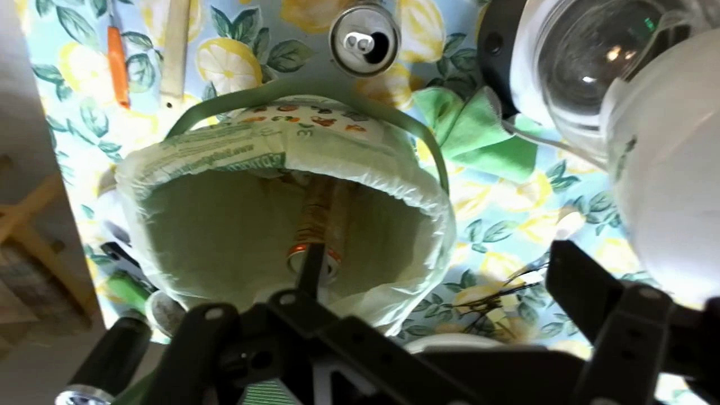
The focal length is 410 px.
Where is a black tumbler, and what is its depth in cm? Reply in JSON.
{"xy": [101, 378], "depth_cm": 66.6}
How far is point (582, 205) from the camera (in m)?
0.54
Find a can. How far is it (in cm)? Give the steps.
Pixel: (363, 37)
Edges: (332, 56), (396, 24)
Size in the image = √((396 − 332)² + (56 − 24)²) = 72 px
True size ≈ 5.4 cm
Depth = focal length × true size / size in the image = 410 × 5.4 / 72 = 30.8 cm
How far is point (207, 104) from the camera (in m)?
0.42
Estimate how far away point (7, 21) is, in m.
1.21
